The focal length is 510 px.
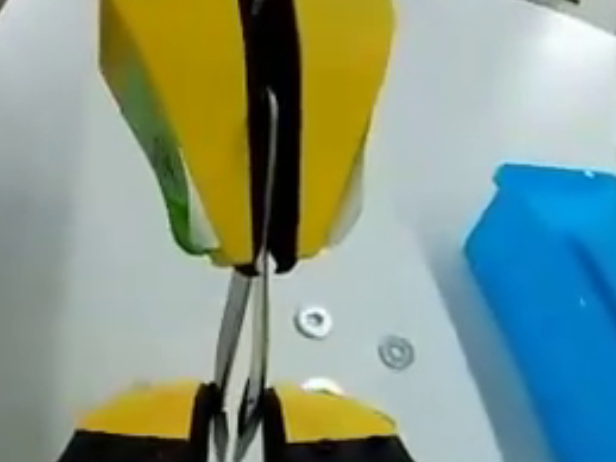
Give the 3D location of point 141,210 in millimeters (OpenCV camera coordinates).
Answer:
(-76, -8, 220)

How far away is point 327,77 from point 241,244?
1.18 inches

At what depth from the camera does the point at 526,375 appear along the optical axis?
217 mm

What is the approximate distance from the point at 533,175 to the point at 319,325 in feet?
0.451

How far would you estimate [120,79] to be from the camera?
0.238ft

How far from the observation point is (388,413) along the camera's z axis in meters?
0.190

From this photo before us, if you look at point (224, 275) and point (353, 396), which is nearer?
point (353, 396)

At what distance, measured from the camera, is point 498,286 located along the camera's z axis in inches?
9.47

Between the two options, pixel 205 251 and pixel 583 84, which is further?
pixel 583 84

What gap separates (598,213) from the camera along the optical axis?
288mm

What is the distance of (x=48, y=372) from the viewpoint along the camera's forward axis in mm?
156

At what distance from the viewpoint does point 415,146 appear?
0.327 m

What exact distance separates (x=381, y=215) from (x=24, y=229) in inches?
7.03

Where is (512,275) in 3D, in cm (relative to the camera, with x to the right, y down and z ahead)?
(10.0, 2.4, 23.1)

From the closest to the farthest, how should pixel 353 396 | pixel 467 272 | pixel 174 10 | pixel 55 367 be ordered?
pixel 174 10, pixel 55 367, pixel 353 396, pixel 467 272

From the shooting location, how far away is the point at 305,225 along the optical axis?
0.254ft

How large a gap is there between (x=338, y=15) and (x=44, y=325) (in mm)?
154

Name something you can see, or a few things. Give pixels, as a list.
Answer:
- tweezers [241,334]
